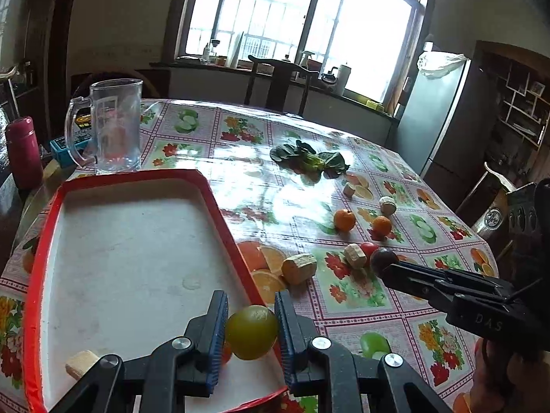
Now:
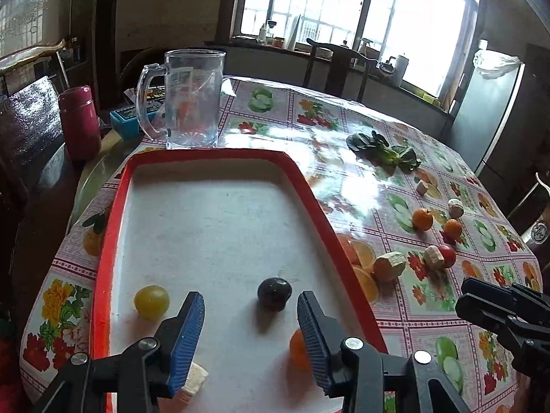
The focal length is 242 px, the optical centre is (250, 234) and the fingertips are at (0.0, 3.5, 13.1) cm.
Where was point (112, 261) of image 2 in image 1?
[42, 278]
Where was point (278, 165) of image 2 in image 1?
[190, 182]
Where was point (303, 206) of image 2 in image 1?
[211, 218]
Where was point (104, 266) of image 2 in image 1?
[35, 281]
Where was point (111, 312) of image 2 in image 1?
[41, 320]
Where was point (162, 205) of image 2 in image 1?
[88, 227]
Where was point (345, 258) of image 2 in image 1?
[243, 263]
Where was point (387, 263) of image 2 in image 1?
[293, 265]
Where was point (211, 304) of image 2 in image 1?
[121, 311]
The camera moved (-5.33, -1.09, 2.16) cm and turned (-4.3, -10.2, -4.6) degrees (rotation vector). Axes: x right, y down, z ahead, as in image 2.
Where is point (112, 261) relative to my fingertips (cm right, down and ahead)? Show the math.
In image 1: (42, 278)
Lens distortion: too large to triangulate
Depth by eye ~ 18.3 cm
Right of the camera ~ -11.9 cm
Down from the camera ~ 2.3 cm
From the fingertips = (right, down, depth) - fingertips = (-11.9, 2.3, 18.3) - (0.0, 3.5, 13.1) = (-11.9, -1.2, 5.2) cm
Between the fingers? no
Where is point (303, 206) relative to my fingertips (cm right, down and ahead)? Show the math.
In image 1: (211, 218)
Lens distortion: small
Without the rotation = (211, 218) rotated by (4.3, 10.2, 4.6) degrees = (256, 199)
Shift in x = 256 - 303 = -47 px
Pixels from centre = 256 - 250 = 6 px
Depth = (focal length * move right - pixels from centre * move ahead) / shift = (242 * (-5.33) - 6 * 2.16) / (-47) = (-1289.86 - 12.96) / (-47) = -1302.82 / (-47) = 27.7 cm
Right of the camera ~ 6.2 cm
Down from the camera ~ -3.3 cm
From the fingertips = (right, down, depth) - fingertips = (6.2, -3.3, 27.7) - (0.0, 3.5, 13.1) = (6.2, -6.8, 14.6) cm
Between the fingers? no
